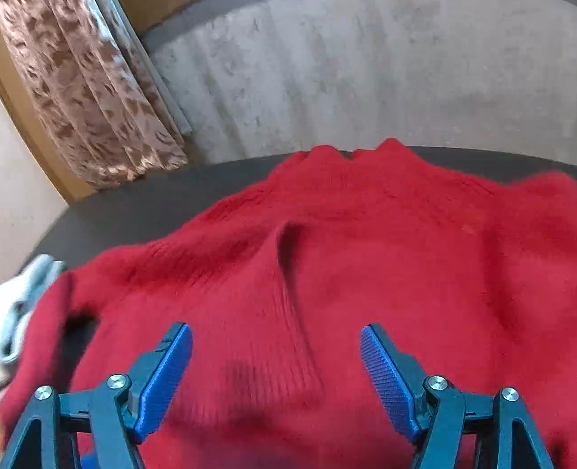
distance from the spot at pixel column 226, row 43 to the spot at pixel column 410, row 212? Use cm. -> As the crow flies, the spot at pixel column 226, row 43 to the spot at pixel column 410, row 212 is 48.3 centimetres.
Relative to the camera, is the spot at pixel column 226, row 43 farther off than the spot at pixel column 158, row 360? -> Yes.
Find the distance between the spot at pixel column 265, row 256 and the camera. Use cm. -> Seen from the camera, the spot at pixel column 265, row 256 lies at a depth of 27.9 centimetres.
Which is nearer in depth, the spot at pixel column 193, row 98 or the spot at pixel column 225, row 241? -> Weighing the spot at pixel column 193, row 98 against the spot at pixel column 225, row 241 for camera distance, the nearer is the spot at pixel column 225, row 241.
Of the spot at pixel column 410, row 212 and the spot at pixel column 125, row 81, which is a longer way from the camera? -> As for the spot at pixel column 410, row 212 and the spot at pixel column 125, row 81, the farther away is the spot at pixel column 125, row 81.
